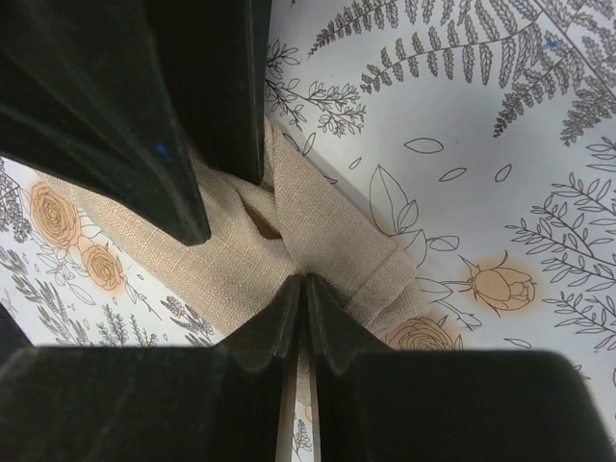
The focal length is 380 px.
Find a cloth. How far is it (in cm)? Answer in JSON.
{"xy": [290, 225], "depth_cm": 13.5}
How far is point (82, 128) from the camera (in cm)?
8.8
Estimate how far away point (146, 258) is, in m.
0.151
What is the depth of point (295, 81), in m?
0.136
